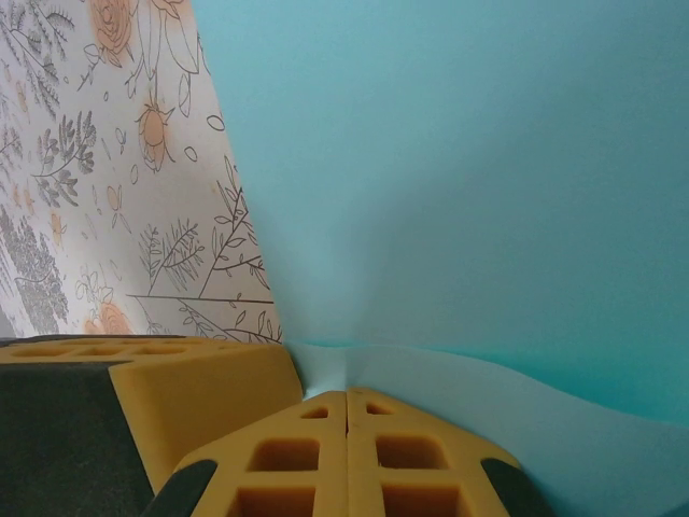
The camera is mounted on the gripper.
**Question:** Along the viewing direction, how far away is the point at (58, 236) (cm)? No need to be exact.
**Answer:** 22 cm

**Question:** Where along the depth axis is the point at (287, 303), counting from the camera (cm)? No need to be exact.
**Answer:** 10 cm

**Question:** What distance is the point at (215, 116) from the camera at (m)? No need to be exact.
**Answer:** 0.10 m

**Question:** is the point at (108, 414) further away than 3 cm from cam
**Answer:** yes

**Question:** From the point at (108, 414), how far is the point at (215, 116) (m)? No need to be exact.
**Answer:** 0.07 m

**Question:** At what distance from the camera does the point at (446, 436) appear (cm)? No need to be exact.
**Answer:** 7 cm

